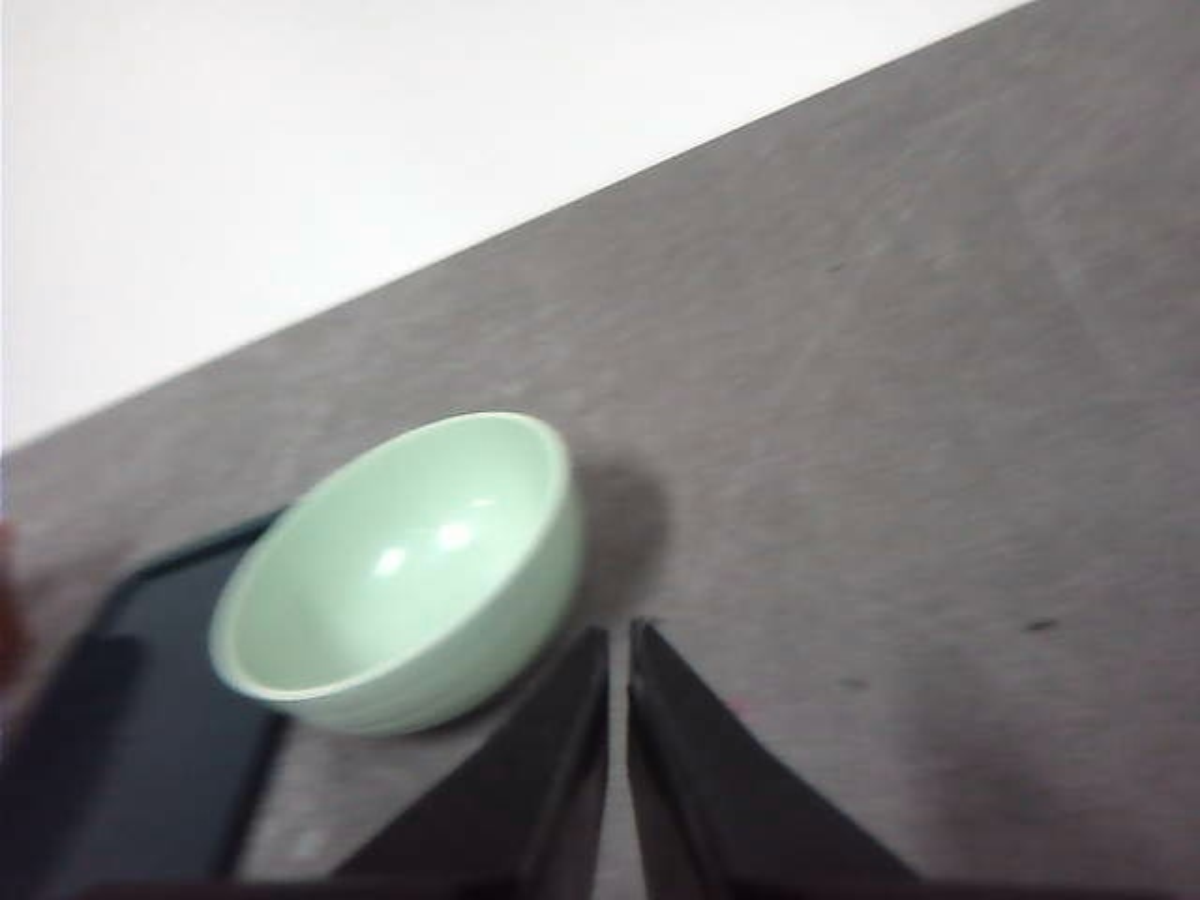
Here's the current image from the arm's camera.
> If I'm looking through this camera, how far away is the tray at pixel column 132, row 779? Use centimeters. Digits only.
34.0
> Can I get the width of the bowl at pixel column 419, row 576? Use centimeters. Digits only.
12.2
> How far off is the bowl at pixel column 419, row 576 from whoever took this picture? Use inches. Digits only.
14.5
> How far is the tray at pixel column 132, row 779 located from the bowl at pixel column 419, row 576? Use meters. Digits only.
0.135
